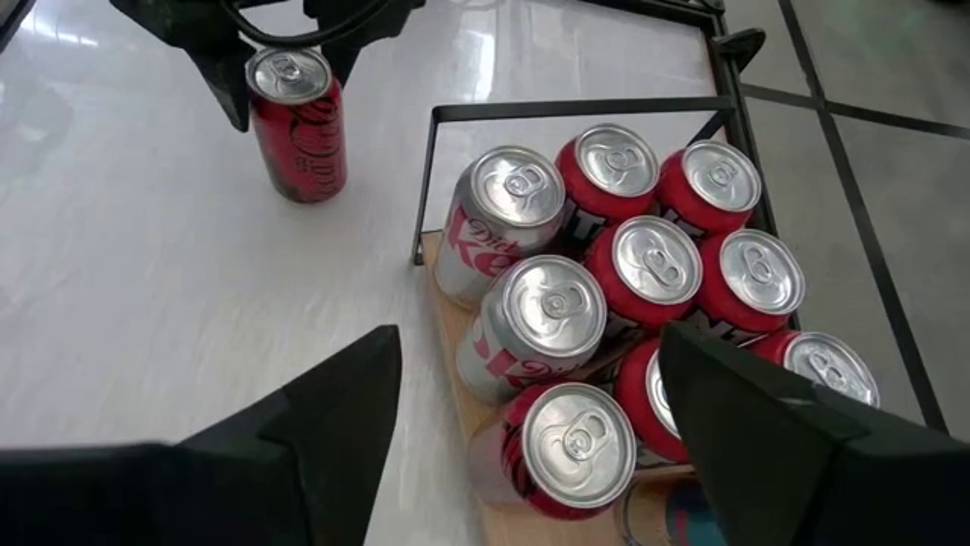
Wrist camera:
Question: In end-effector terms, how much left/right and up/down until the tool tip points at the red coke zero can at pixel (550, 454)?
1) 0.019m right; 0.096m down
2) 0.019m right; 0.096m up
Answer: 1

Question: how far forward along the approach axis is the red coke zero can at pixel (550, 454) relative to the finger tips
1) 0.040m
2) 0.117m
3) 0.057m
4) 0.082m
Answer: 4

